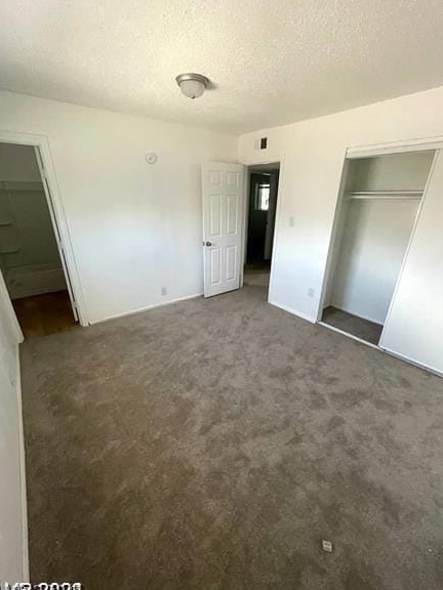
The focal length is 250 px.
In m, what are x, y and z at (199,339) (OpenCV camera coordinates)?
(-0.26, 0.52, 2.92)

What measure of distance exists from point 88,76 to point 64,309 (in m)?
2.78

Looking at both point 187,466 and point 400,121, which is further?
point 400,121

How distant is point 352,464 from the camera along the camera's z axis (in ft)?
5.16

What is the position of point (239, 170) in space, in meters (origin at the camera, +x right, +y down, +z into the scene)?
(0.26, -1.84, 3.78)

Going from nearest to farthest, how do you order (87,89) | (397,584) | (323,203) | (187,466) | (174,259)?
1. (397,584)
2. (187,466)
3. (87,89)
4. (323,203)
5. (174,259)

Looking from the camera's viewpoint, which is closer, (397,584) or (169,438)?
(397,584)

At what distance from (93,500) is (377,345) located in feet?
9.39

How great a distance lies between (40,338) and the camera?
2881mm

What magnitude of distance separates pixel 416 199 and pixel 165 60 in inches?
107

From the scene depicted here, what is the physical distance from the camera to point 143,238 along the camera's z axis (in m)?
3.35

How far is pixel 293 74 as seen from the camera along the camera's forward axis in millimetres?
1824

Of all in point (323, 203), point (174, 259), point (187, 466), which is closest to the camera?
point (187, 466)

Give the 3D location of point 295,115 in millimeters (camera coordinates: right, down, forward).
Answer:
(794, -1921, 2735)

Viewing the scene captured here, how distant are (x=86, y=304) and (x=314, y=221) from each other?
9.74 ft

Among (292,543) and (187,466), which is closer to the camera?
(292,543)

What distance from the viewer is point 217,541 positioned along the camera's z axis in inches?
47.5

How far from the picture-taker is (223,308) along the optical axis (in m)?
3.70

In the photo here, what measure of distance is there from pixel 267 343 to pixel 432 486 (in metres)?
1.66

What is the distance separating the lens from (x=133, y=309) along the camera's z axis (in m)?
3.54

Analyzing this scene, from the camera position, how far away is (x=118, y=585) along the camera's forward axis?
41.8 inches

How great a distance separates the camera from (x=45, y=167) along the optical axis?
2.54m

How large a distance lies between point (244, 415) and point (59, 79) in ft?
9.69
